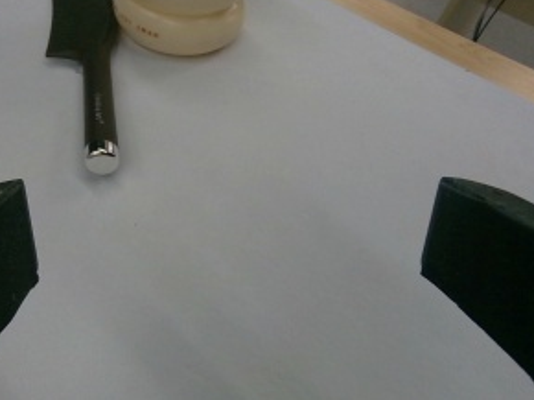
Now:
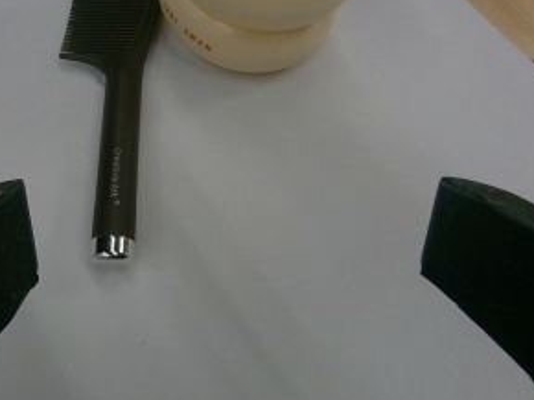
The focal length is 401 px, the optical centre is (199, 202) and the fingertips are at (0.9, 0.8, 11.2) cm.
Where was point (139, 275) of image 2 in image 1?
[125, 183]
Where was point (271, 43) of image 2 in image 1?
[202, 25]
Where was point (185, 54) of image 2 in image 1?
[140, 51]
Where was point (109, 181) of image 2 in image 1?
[94, 110]
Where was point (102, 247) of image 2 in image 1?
[93, 148]
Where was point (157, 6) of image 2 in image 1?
[114, 18]
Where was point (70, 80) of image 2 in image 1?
[55, 70]
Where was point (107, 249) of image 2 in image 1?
[98, 149]
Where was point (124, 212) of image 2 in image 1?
[108, 128]
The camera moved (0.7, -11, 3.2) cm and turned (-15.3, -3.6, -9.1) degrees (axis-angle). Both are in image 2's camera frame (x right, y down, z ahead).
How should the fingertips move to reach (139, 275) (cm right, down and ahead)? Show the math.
Match in image 1: (125, 183)
Lens distortion: small
Corrected for the turn = (125, 183) rotated by (15.3, 3.6, 9.1) degrees = (160, 62)
Parallax in y = 62 - 275 = -213 px
Pixels from centre = 62 - 202 = -140 px
Depth = (focal length · move down - pixels from centre · move ahead) / parallax = (401 · (-11) - (-140) · 3.2) / (-213) = (-4411 - (-448)) / (-213) = -3963 / (-213) = 18.6 cm
Right of the camera = (x - centre x) · depth / focal length = (139 - 199) · 18.6 / 401 = -2.8 cm
Down from the camera = (y - centre y) · depth / focal length = (275 - 202) · 18.6 / 401 = 3.4 cm
From the fingertips = (right, down, depth) - fingertips = (-2.8, 3.4, 18.6) - (0.9, 0.8, 11.2) = (-3.7, 2.6, 7.4) cm
Would closing now pinch that exact spot? no
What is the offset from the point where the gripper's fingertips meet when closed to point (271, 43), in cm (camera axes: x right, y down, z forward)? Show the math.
Match in image 1: (202, 25)
Lens distortion: small
Corrected for the turn = (202, 25) rotated by (15.3, 3.6, 9.1) degrees = (273, -119)
Parallax in y = -119 - 43 = -162 px
Pixels from centre = -119 - 202 = -321 px
Depth = (focal length · move down - pixels from centre · move ahead) / parallax = (401 · (-11) - (-321) · 3.2) / (-162) = (-4411 - (-1027.2)) / (-162) = -3383.8 / (-162) = 20.9 cm
Right of the camera = (x - centre x) · depth / focal length = (271 - 199) · 20.9 / 401 = 3.8 cm
Down from the camera = (y - centre y) · depth / focal length = (43 - 202) · 20.9 / 401 = -8.3 cm
From the fingertips = (right, down, depth) - fingertips = (3.8, -8.3, 20.9) - (0.9, 0.8, 11.2) = (2.9, -9.1, 9.7) cm
Would closing now pinch that exact spot? no
